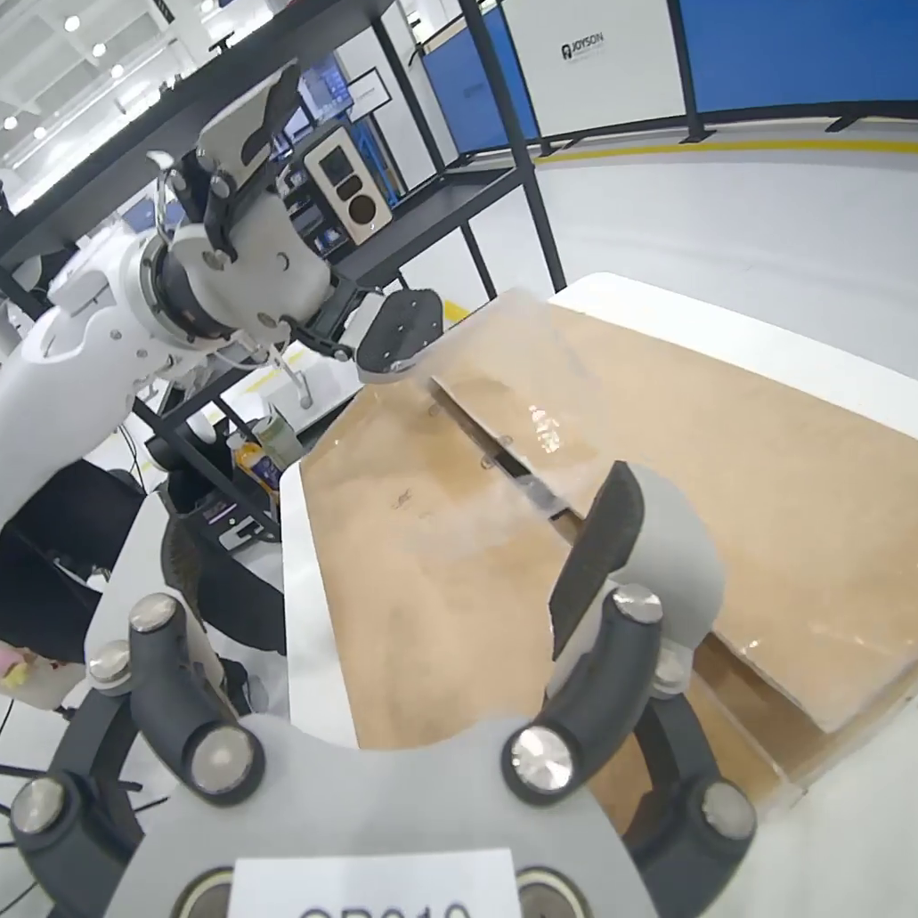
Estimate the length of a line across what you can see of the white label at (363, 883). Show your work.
True span ≈ 3.4 cm
Edge pixels: (233, 883), (515, 883)
Span in the image = 515 - 233 = 282 px
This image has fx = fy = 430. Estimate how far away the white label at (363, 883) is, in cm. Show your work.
Depth = focal length · true span / span in the image = 430 · 3.4 / 282 = 5.2 cm
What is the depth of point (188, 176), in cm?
17.9
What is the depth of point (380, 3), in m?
0.64
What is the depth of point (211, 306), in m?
0.23
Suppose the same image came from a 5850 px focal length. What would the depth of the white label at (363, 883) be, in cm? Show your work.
Depth = focal length · true span / span in the image = 5850 · 3.4 / 282 = 70.5 cm
